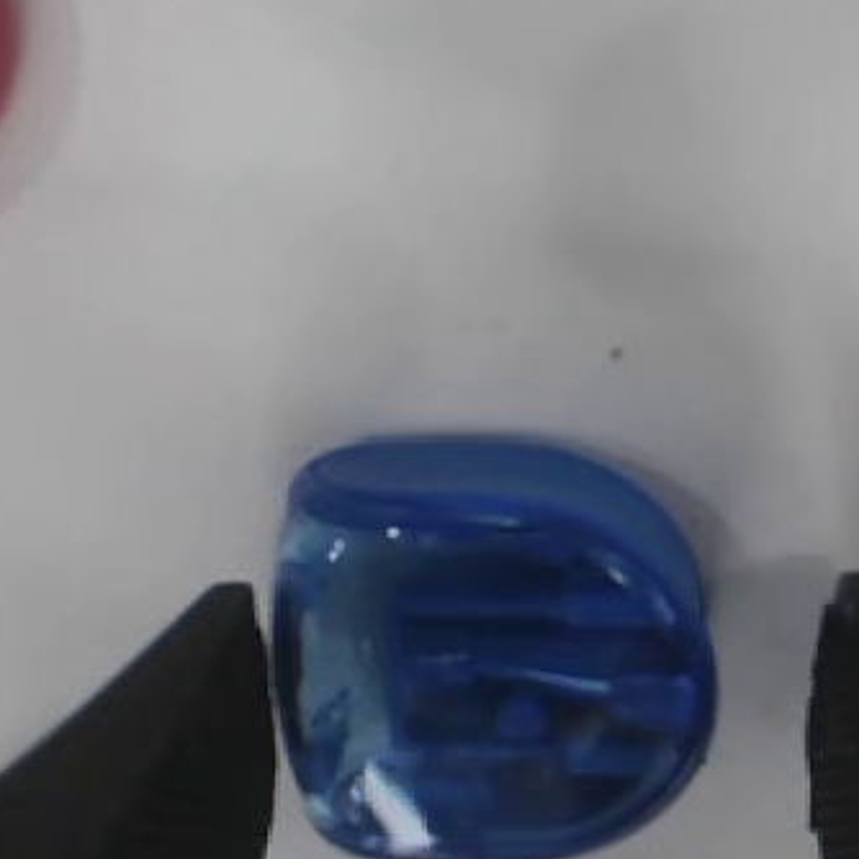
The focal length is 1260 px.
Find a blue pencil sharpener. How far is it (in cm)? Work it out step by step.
Pixel: (492, 654)
Edges: (273, 650), (713, 650)
Span in pixels = 713 - 273 = 440 px
Actual span ≈ 4.0 cm
Depth = focal length · actual span / span in pixels = 1260 · 4.0 / 440 = 11.5 cm
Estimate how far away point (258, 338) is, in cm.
12.2
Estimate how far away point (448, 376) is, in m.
0.122
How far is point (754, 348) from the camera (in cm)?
11.9
